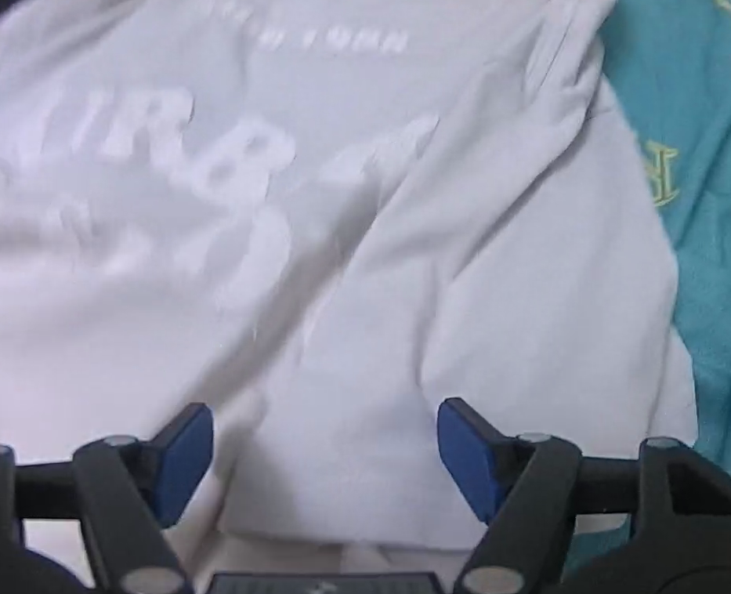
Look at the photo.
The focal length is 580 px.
Estimate the distance from the camera to pixel (29,80). [m] Roughly is fine.
0.32 m
How far from the camera would you say pixel (397,473) is (m)? Roughly is fine.
0.16 m
i need the depth for pixel (631,63)
[m] Roughly is fine.
0.30 m
What's the range from the camera to pixel (549,236) (m)? Roughly is fine.
0.21 m
Please tell me the depth of pixel (168,123) as seen from the camera. [m] Roughly is fine.
0.28 m
